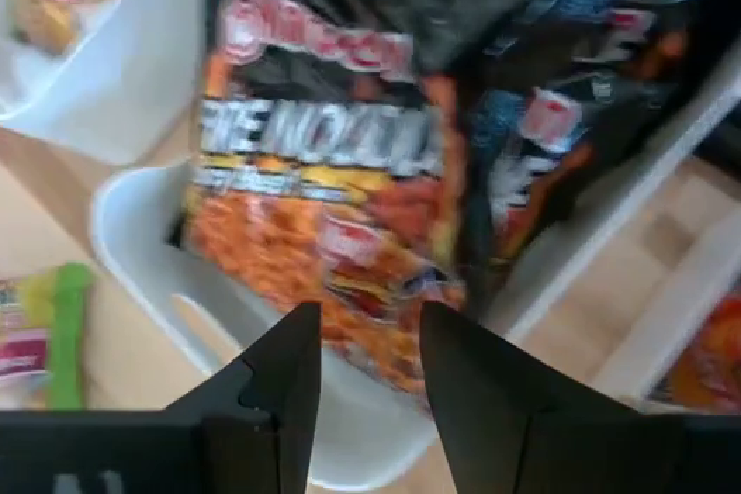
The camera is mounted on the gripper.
Q1. tool tip to the dark packet @ (324, 171), in tool frame
Report lengths in cm. Digits only. Count right and up and forward as positive.
A1. -1.3, 2.9, 3.8

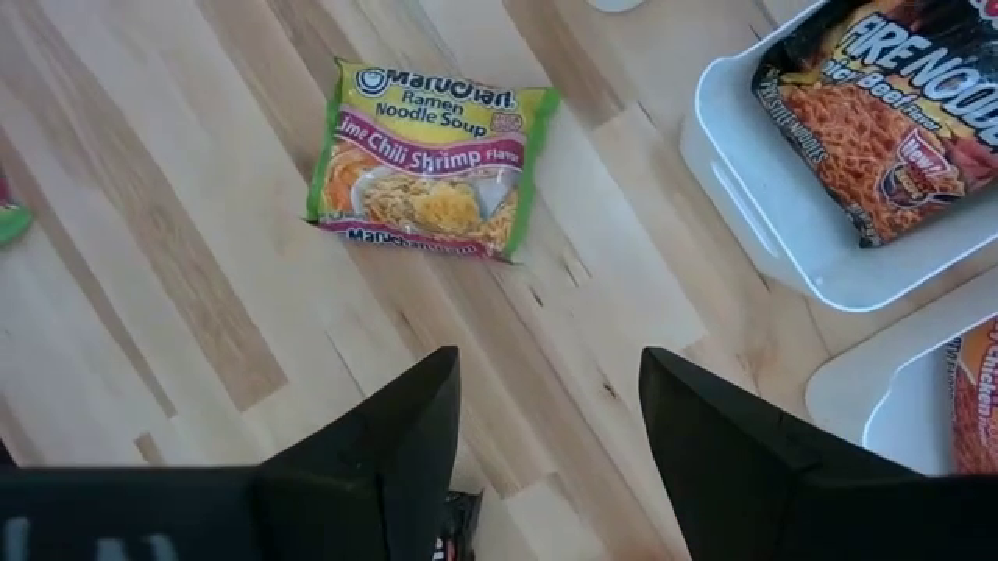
Q2. tool tip to the green packet @ (421, 156), in tool frame
Report lengths in cm. Digits only. Count right and up and forward as positive.
A2. -6.0, 2.1, 21.1

